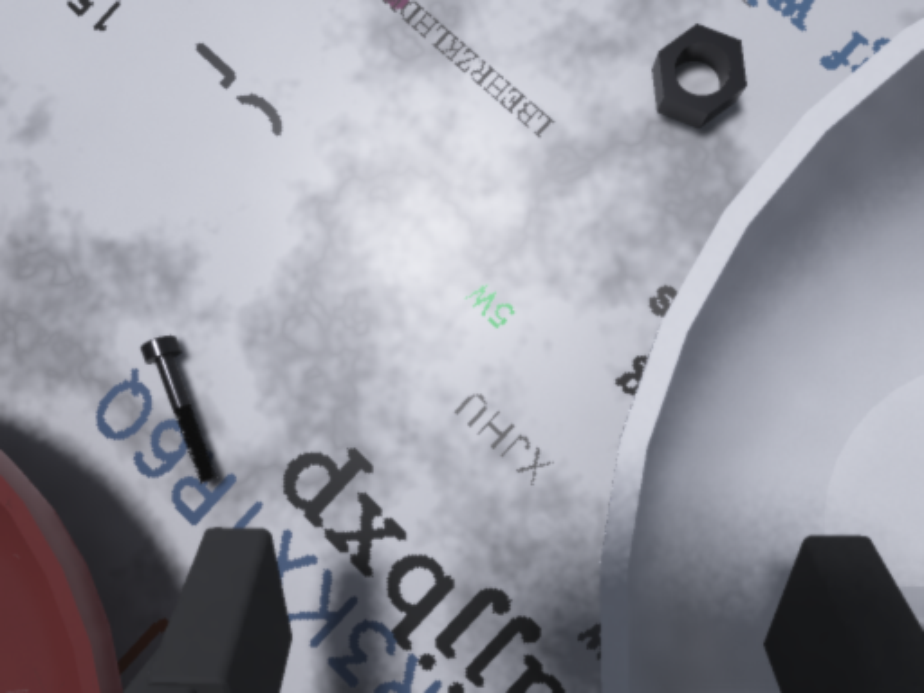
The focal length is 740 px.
Input: Is the nut leftwards compared to the claw? Yes or no?
Output: no
Input: In this image, is the bolt less than 20 cm from the tips of the fingers? Yes or no?
Output: yes
Input: Does the TCP fall short of the nut after 6 cm along its heading? Yes or no?
Output: yes
Input: How far is point (612, 195) from the end effector fingertips in cm? Digits only.
Output: 8.2
Input: how much to nudge the hand left or right for point (177, 231)
I need it in cm. Digits only. Count right as positive.
Output: -7.4
Input: How far off is point (861, 166) from the hand's fingertips in cm? Digits only.
Output: 8.0
